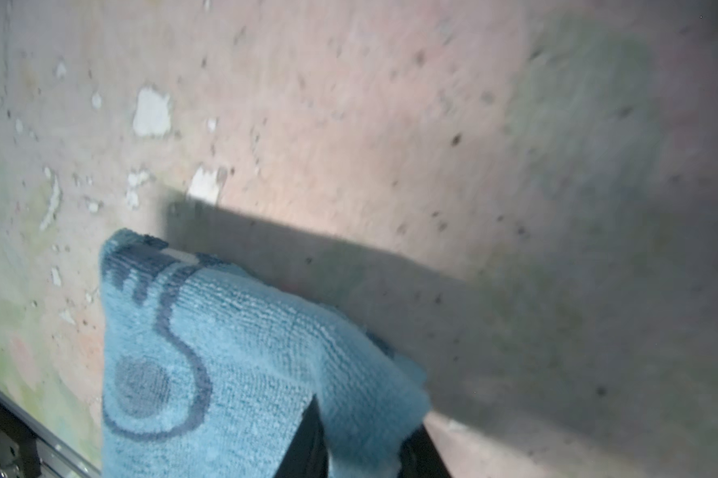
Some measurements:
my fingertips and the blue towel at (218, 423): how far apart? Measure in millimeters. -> 56 mm
